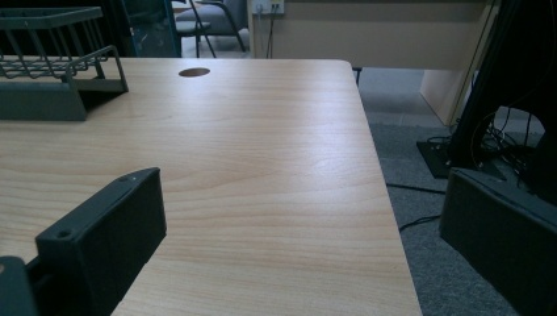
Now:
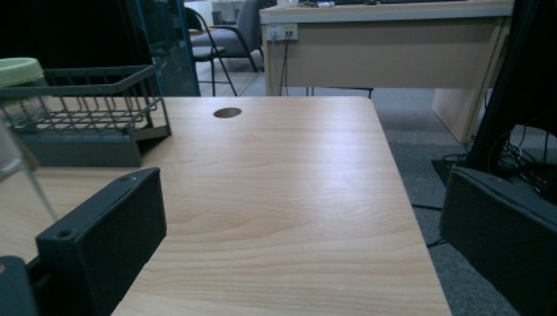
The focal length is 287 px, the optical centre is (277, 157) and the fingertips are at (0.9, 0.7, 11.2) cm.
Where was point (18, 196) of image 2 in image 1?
out of view
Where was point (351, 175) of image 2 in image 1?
[317, 130]
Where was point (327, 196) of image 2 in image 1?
[288, 150]
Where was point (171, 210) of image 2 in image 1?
[109, 162]
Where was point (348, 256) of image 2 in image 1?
[301, 208]
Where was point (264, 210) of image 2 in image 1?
[215, 162]
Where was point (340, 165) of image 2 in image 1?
[307, 121]
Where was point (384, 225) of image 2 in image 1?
[346, 178]
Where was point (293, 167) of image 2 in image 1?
[256, 123]
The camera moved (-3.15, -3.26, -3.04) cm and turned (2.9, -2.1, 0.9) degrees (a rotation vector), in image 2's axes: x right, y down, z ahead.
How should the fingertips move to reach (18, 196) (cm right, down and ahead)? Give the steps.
Match in image 1: out of view, so can't triangulate
Depth by eye ~ 17.9 cm
Right of the camera ~ -16.3 cm
Down from the camera ~ 2.5 cm
Offset = (right, down, depth) - fingertips = (-16.3, 2.5, 17.9) - (0.9, 0.7, 11.2) = (-17.2, 1.8, 6.7) cm
Between the fingers? no
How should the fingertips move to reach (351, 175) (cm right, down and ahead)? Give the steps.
Match in image 1: (317, 130)
Lens distortion: small
Corrected for the turn = (317, 130) rotated by (-2.9, 2.1, -0.9) degrees = (327, 144)
Shift in y = 144 - 175 = -31 px
Pixels from centre = 144 - 157 = -13 px
Depth = (focal length * move down - pixels from centre * move ahead) / shift = (287 * (-3.26) - (-13) * (-3.04)) / (-31) = (-935.62 - 39.52) / (-31) = -975.14 / (-31) = 31.5 cm
Right of the camera = (x - centre x) * depth / focal length = (351 - 277) * 31.5 / 287 = 8.1 cm
Down from the camera = (y - centre y) * depth / focal length = (175 - 157) * 31.5 / 287 = 2.0 cm
Offset = (right, down, depth) - fingertips = (8.1, 2.0, 31.5) - (0.9, 0.7, 11.2) = (7.2, 1.3, 20.3) cm
Between the fingers? no
